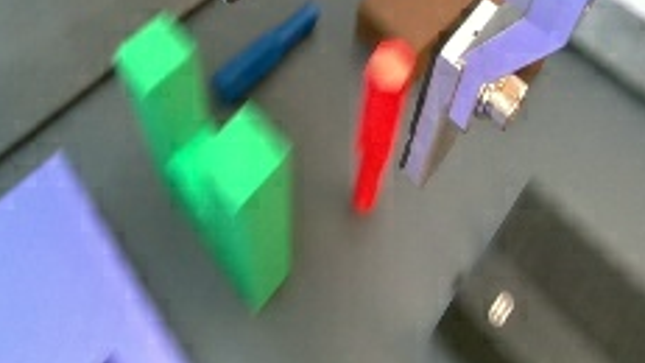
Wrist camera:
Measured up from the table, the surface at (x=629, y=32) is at 2.5 centimeters.
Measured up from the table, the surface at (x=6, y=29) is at 4.8 centimeters.
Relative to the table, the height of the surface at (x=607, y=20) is 2.3 centimeters.
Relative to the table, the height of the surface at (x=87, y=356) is 5.3 centimeters.
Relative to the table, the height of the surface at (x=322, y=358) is 0.0 centimeters.
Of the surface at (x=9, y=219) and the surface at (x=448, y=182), the surface at (x=9, y=219) is higher.
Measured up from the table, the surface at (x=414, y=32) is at 3.1 centimeters.
